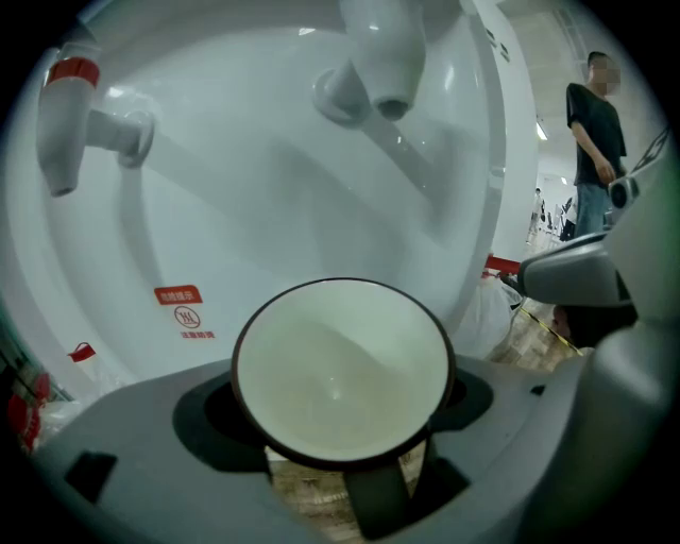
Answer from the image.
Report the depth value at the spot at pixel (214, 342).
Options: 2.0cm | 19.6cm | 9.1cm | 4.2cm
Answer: 9.1cm
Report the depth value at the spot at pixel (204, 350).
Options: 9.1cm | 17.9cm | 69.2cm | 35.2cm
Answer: 9.1cm
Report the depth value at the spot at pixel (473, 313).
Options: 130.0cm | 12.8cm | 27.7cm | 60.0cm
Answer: 27.7cm
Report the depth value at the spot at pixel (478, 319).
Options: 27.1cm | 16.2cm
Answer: 27.1cm
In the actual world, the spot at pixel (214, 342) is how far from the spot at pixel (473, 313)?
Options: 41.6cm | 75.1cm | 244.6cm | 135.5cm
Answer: 41.6cm
